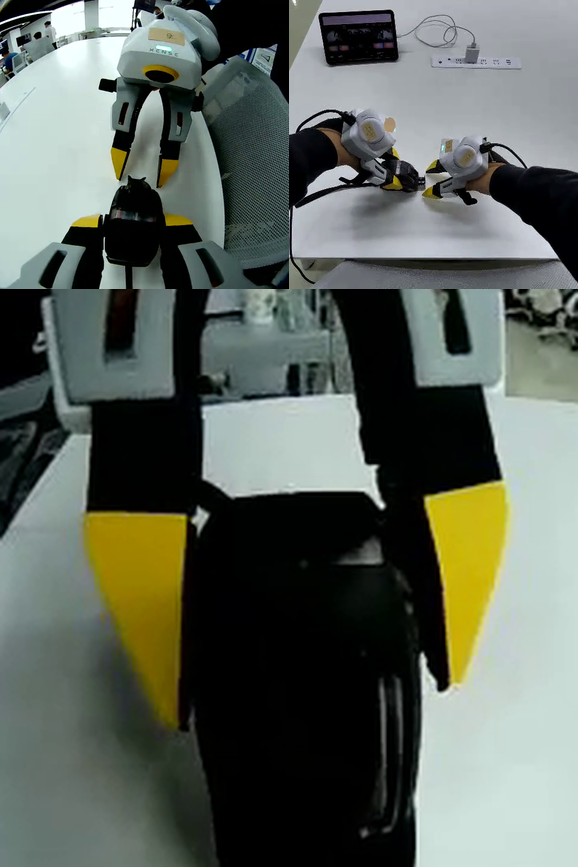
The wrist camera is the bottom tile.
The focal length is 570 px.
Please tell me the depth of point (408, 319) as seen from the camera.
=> Estimated at 11.3cm.
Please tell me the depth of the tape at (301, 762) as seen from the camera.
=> Estimated at 9.6cm.
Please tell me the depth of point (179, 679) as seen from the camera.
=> Estimated at 11.5cm.
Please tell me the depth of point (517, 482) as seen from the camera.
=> Estimated at 32.2cm.
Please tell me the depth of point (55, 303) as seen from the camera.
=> Estimated at 10.0cm.
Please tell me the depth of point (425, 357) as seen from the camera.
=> Estimated at 11.5cm.
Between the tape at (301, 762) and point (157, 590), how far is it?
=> Around 4.3cm.
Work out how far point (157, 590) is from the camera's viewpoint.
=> That's 11.0cm.
